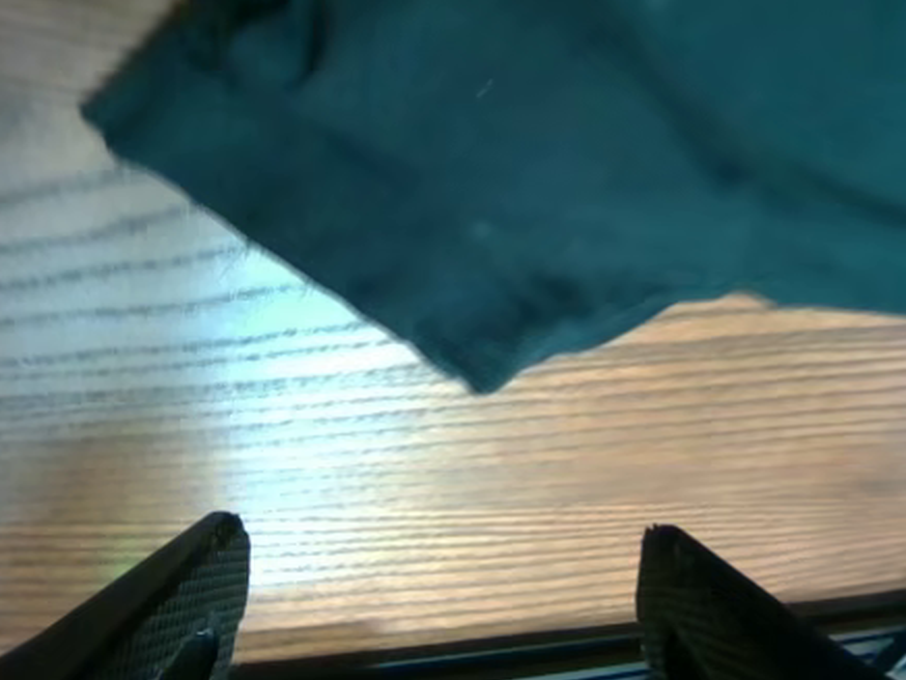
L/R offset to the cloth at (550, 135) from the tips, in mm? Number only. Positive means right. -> 25
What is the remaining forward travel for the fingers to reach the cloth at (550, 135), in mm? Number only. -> 91
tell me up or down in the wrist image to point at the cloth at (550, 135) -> up
